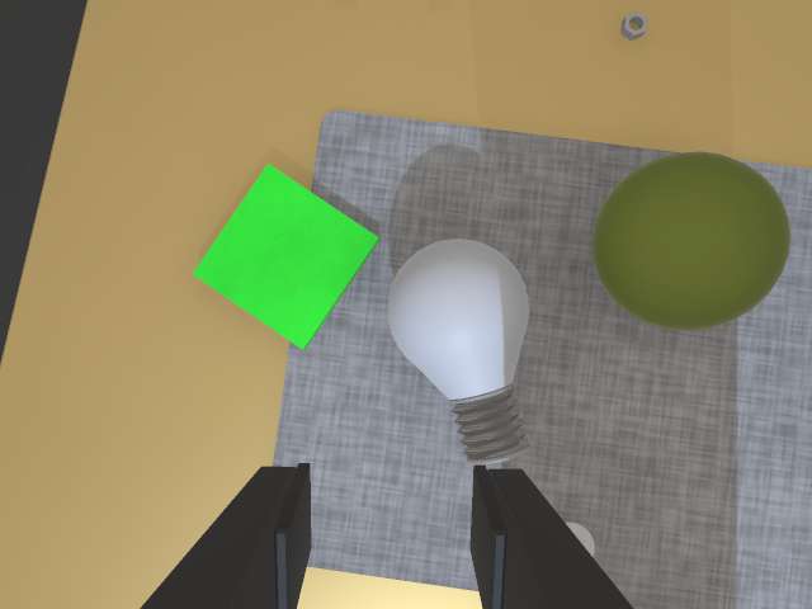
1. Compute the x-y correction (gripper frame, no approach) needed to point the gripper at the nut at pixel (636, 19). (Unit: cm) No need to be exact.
11 centimetres to the right and 13 centimetres up.
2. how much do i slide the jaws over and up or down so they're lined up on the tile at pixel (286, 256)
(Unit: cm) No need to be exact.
5 centimetres to the left and 3 centimetres up.
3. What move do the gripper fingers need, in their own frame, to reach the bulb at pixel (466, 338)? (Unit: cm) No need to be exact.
3 centimetres to the right, 1 centimetre up and 10 centimetres forward.
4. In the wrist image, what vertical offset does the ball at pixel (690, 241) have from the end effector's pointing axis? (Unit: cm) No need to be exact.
4 centimetres up.
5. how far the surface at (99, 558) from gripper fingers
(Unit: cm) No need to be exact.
21 centimetres.
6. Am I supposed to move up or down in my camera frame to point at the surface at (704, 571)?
Down.
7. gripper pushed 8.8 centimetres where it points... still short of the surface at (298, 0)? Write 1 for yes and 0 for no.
1
